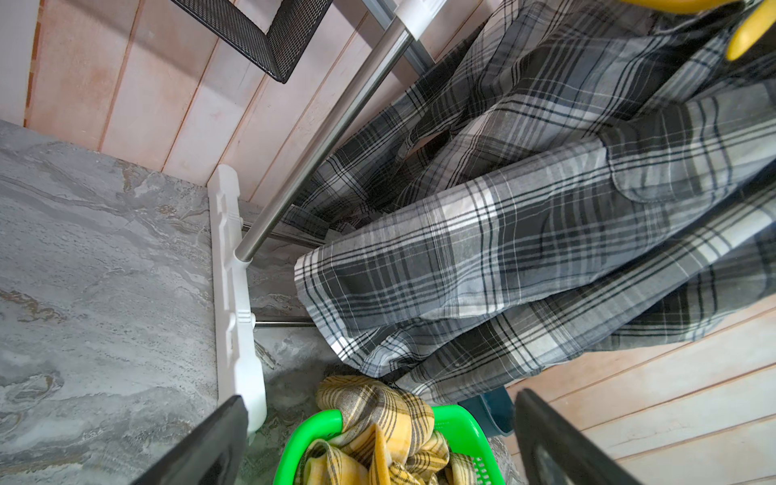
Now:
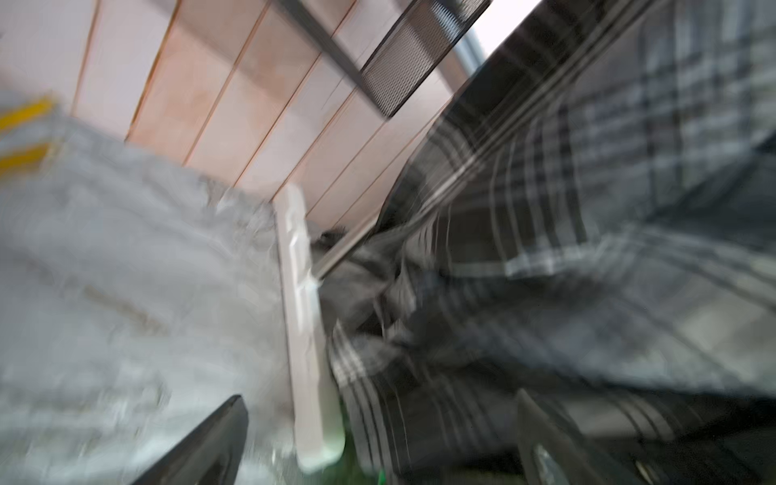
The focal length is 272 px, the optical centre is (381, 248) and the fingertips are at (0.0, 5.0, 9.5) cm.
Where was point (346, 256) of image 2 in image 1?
[268, 231]
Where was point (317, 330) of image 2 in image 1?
[242, 308]
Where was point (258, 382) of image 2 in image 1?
[176, 363]
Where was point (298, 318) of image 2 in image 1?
[224, 298]
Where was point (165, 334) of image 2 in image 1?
[61, 320]
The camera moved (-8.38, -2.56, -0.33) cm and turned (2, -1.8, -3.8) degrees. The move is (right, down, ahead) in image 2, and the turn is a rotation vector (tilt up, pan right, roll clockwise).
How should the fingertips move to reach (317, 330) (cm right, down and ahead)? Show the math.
Same point in image 1: (242, 308)
Lens distortion: small
Corrected for the turn = (242, 308) rotated by (-2, 1.8, 3.8) degrees = (248, 308)
Parallax in x = 248 − 317 = -69 px
Pixels from centre = 248 − 381 = -133 px
Depth = (focal length × move right − pixels from centre × move ahead) / parallax = (272 × (-8.38) − (-133) × (-0.33)) / (-69) = (-2279.36 − 43.89) / (-69) = -2323.25 / (-69) = 33.7 cm
Right of the camera ≈ -7.9 cm
Down from the camera ≈ 9.4 cm
From the fingertips = (right, down, depth) − fingertips = (-7.9, 9.4, 33.7) − (0.0, 5.0, 9.5) = (-7.9, 4.4, 24.2) cm
Would the fingertips close on that exact spot? no
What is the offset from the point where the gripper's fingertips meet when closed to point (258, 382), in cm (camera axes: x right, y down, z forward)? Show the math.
Same point in image 1: (176, 363)
Lens distortion: small
Corrected for the turn = (176, 363) rotated by (-2, 1.8, 3.8) degrees = (179, 358)
Parallax in x = 179 − 258 = -79 px
Pixels from centre = 179 − 381 = -202 px
Depth = (focal length × move right − pixels from centre × move ahead) / parallax = (272 × (-8.38) − (-202) × (-0.33)) / (-79) = (-2279.36 − 66.66) / (-79) = -2346.02 / (-79) = 29.7 cm
Right of the camera ≈ -13.4 cm
Down from the camera ≈ 13.6 cm
From the fingertips = (right, down, depth) − fingertips = (-13.4, 13.6, 29.7) − (0.0, 5.0, 9.5) = (-13.4, 8.6, 20.2) cm
Would the fingertips close on that exact spot? no
